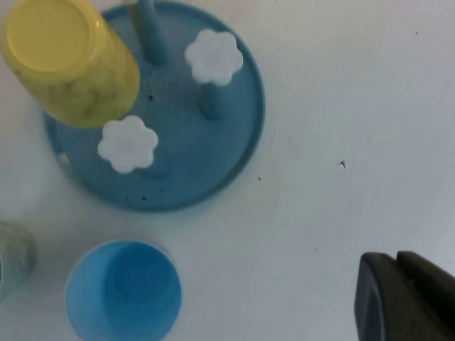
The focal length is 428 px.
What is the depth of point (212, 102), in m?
0.342
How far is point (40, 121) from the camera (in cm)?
39.6
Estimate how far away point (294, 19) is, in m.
0.420
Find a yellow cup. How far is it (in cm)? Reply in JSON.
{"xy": [71, 59], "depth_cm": 24.3}
